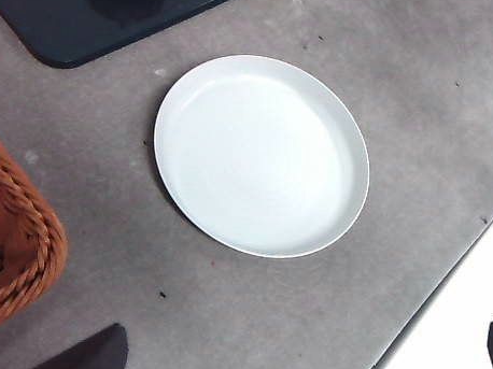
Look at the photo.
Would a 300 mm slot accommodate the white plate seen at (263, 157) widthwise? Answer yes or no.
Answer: yes
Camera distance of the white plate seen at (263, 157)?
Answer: 424 mm
